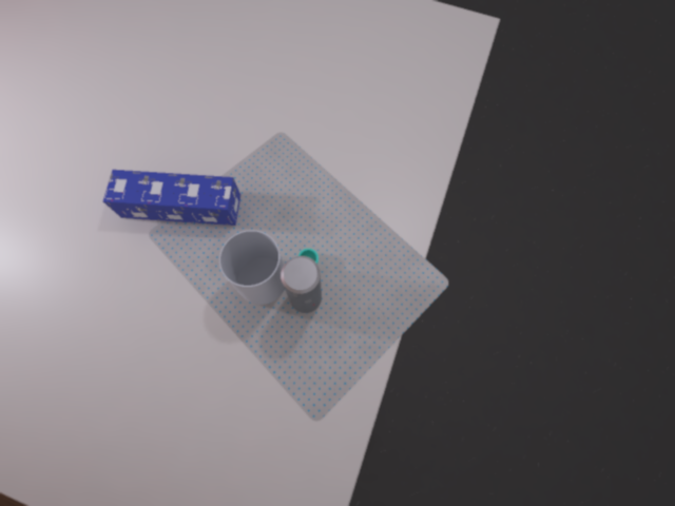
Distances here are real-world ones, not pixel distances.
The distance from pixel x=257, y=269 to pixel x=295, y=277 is 16.0 cm.
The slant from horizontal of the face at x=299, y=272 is 0°.
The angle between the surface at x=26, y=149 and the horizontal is 0°.
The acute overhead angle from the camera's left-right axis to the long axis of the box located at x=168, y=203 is 4°.
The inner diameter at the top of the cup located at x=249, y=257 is 8.2 cm.
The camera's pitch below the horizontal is 70°.
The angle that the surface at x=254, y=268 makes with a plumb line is 90°.
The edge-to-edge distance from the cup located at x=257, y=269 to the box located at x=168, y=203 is 7.0 cm.
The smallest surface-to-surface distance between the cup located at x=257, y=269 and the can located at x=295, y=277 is 1.0 cm.
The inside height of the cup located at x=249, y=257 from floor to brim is 11.0 cm.
